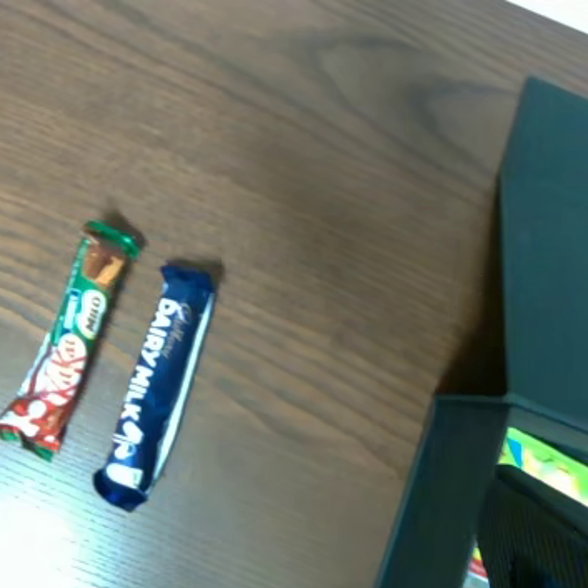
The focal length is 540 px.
left/right distance from the fingertips to the red-green Milo KitKat bar at pixel (x=34, y=418)

That's 10.8 cm to the left.

Going 30 cm along the direction the fingers point: short of the red-green Milo KitKat bar at pixel (x=34, y=418) still? Write 1 for yes and 0 for no.

0

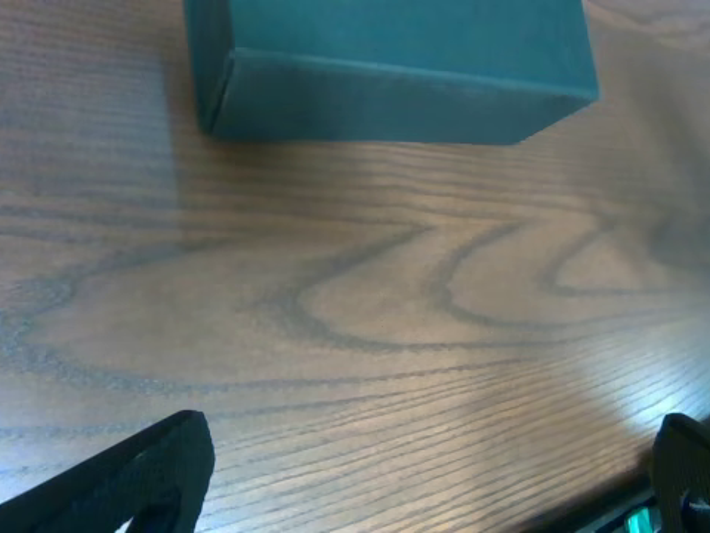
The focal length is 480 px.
left/right distance from the fingertips to the box at pixel (x=422, y=71)

That's 0.2 cm to the left.

Going 8 cm along the direction the fingers point: short of the box at pixel (x=422, y=71) still? Write 1 for yes and 0 for no.

1

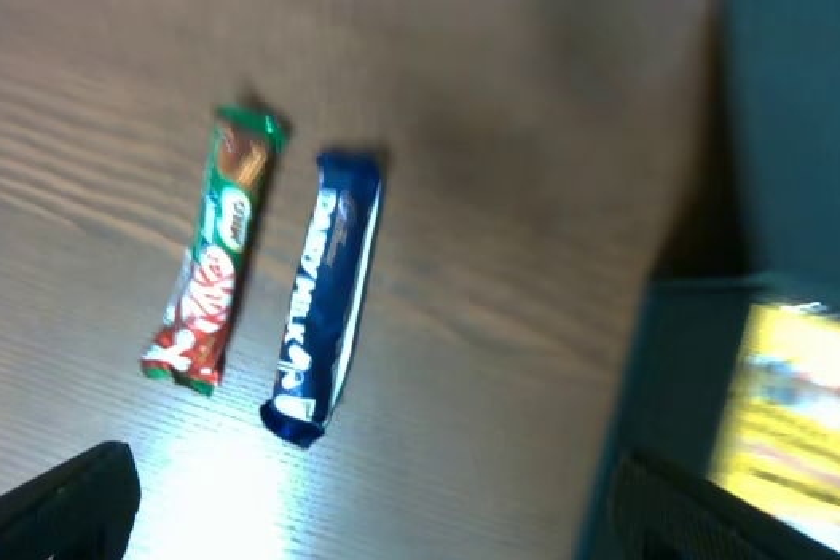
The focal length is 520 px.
left/right distance from the fingertips to the red-green Milo KitKat bar at pixel (x=184, y=356)

That's 9.0 cm to the left.

Going 30 cm along the direction the fingers point: short of the red-green Milo KitKat bar at pixel (x=184, y=356) still? Write 1 for yes and 0 for no.

0

